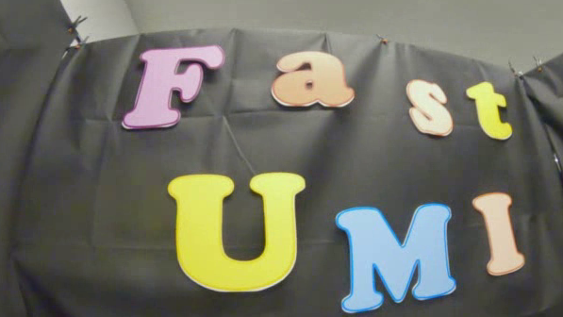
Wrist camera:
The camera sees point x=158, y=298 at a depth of 0.601m.
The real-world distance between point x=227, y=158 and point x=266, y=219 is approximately 0.209m.
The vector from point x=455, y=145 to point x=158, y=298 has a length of 1.016m.
